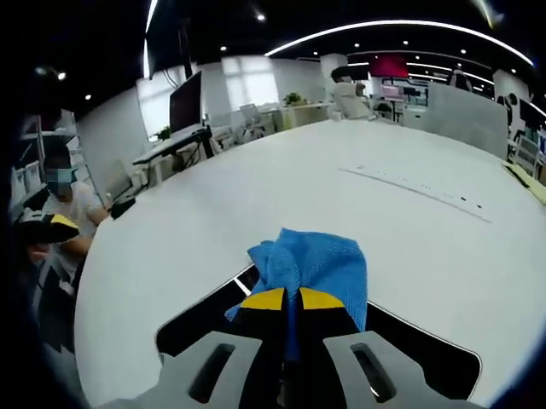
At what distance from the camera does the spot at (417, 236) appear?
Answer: From where the picture was taken, the spot at (417, 236) is about 15.1 centimetres away.
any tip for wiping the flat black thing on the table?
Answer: Wipe gently, without pressing hard
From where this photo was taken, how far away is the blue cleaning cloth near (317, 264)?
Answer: The estimated depth of the blue cleaning cloth near (317, 264) from the camera is 12.0 centimetres.
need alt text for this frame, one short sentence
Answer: A gripper with yellow-tipped jaws holds a blue cloth over a flat black object on a white table in an office.
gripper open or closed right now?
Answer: Closed, or nearly so
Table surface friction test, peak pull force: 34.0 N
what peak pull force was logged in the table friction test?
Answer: 34.0 N
